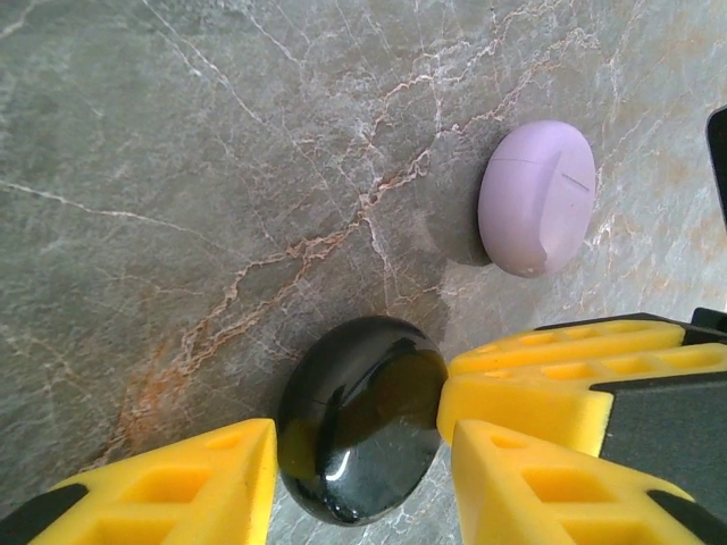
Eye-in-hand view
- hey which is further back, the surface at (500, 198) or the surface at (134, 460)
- the surface at (500, 198)
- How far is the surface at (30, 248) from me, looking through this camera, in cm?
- ~6.7 cm
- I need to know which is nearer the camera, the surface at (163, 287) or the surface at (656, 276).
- the surface at (163, 287)
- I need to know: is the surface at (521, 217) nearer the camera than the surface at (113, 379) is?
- no
